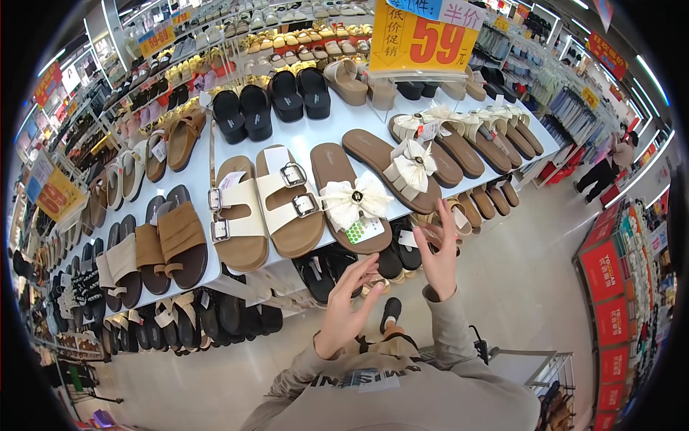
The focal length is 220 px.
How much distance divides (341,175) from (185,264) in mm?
343

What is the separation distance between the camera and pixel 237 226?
0.32m

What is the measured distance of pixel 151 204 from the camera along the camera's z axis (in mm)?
366

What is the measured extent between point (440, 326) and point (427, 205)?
23.5 centimetres

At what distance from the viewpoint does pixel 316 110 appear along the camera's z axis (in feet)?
1.61

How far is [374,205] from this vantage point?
0.34 metres

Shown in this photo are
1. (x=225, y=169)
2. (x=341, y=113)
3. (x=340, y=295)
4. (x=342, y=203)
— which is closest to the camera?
(x=340, y=295)

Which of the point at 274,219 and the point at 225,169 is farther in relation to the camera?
the point at 225,169

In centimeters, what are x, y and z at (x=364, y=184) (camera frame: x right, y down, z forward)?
(2.4, -5.4, 34.2)

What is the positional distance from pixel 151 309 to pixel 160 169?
1.647 feet

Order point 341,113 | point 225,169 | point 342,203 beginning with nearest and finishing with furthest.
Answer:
point 342,203 → point 225,169 → point 341,113

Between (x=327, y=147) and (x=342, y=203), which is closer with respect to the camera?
(x=342, y=203)

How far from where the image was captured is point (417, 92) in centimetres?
55.7

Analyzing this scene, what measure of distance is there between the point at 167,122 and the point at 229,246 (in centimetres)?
50.1

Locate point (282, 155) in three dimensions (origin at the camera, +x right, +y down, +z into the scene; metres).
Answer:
(-0.120, -0.114, 0.375)

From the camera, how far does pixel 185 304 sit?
20.61 inches

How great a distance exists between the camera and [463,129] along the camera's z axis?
0.49 meters

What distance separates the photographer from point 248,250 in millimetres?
332

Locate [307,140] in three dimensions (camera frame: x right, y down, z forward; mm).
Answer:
(-94, -178, 476)

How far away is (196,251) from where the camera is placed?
1.102 feet

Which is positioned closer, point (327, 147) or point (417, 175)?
point (417, 175)

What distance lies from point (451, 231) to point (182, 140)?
27.02 inches

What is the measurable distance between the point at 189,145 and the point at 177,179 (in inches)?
3.72
